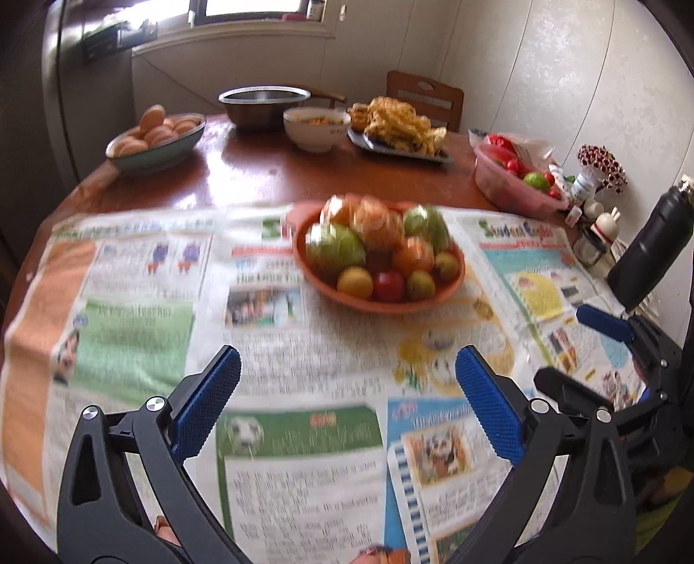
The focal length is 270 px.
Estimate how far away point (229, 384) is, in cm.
9.6
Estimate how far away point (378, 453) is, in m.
0.141
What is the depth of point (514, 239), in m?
0.334
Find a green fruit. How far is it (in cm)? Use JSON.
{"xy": [533, 179], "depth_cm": 34.4}
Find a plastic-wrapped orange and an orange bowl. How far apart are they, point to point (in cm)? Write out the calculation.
Plastic-wrapped orange: pixel (415, 255), depth ≈ 21.3 cm
Orange bowl: pixel (444, 290), depth ≈ 21.6 cm
Gap in the image plane ≈ 3.9 cm
Depth gap = 21.6 - 21.3 = 0.3 cm
Straight-line distance = √(gap in the image plane² + depth gap²) = √(3.9² + 0.3²) = 3.9 cm
